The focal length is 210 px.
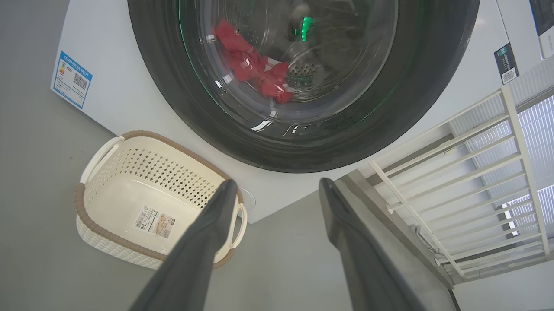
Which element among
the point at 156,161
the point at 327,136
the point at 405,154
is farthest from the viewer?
the point at 405,154

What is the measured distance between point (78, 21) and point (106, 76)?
0.317 feet

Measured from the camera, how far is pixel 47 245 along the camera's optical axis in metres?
0.327

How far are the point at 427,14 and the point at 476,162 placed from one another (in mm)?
1611

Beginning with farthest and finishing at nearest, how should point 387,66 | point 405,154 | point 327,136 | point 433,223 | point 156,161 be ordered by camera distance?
1. point 433,223
2. point 405,154
3. point 156,161
4. point 327,136
5. point 387,66

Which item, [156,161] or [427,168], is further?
[427,168]

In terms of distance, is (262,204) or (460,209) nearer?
(262,204)

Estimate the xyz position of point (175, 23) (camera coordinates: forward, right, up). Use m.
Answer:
(0.305, -0.147, 0.191)

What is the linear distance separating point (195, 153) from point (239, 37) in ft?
0.877

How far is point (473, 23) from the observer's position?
24.5cm

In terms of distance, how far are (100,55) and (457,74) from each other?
2.012 feet

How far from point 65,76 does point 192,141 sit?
11.11 inches

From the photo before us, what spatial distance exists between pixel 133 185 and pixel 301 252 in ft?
1.924

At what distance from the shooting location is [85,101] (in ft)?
1.431

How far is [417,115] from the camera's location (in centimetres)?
32.1

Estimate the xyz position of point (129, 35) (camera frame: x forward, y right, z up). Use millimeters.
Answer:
(343, -245, 197)

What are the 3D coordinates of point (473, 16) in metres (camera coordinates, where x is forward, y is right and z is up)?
(0.240, 0.241, 0.167)

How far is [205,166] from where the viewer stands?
1.614 ft

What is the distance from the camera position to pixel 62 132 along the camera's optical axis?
427mm

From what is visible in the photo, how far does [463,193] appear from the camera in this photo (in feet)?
5.027

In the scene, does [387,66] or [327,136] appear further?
[327,136]

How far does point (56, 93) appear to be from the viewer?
45.3 cm

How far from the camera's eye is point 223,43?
39.0 cm
